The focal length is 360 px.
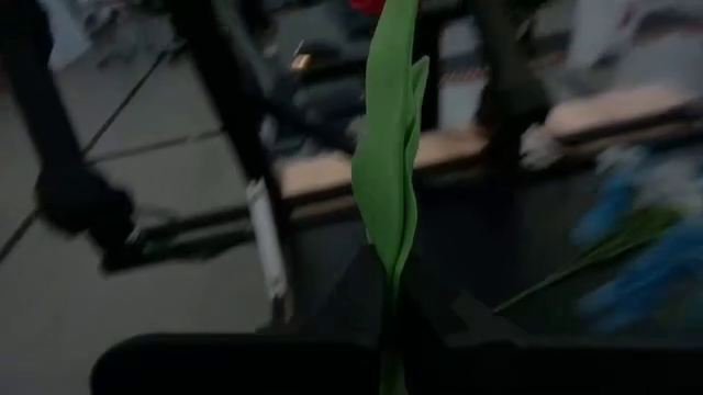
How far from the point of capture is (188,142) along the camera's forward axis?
247.5cm

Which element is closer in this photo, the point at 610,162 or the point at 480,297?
the point at 480,297

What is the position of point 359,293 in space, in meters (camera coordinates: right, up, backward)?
(0.001, -0.019, -0.073)

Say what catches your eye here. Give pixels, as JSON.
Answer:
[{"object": "long leaf", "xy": [391, 165]}]

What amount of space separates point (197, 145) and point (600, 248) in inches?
96.07

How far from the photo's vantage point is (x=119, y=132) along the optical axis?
2750mm

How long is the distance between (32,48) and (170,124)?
2.483 m

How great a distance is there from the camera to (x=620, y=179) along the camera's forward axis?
19.81 inches

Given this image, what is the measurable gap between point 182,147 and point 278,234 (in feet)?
7.371

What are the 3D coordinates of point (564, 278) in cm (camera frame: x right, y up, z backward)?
(24.1, -9.2, -41.0)

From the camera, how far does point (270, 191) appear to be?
0.481 metres

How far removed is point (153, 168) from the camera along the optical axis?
2.288 m

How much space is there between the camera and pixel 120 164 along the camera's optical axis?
2408 mm

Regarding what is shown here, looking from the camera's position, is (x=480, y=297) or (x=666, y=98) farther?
(x=666, y=98)

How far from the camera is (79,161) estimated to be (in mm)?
459

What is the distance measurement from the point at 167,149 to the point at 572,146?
2495 mm

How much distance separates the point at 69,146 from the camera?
18.03 inches
